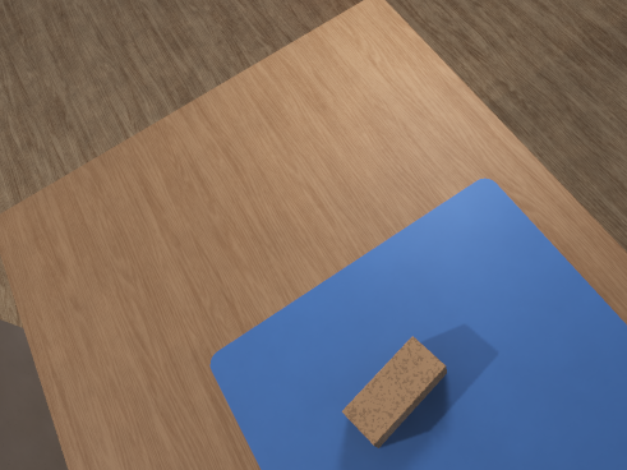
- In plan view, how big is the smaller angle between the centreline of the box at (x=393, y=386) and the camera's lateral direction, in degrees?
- 43 degrees
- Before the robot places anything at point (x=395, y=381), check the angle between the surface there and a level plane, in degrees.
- 0 degrees
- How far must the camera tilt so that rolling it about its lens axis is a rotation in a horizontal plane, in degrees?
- 28 degrees
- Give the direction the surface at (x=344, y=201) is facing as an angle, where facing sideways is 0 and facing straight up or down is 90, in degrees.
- 90 degrees
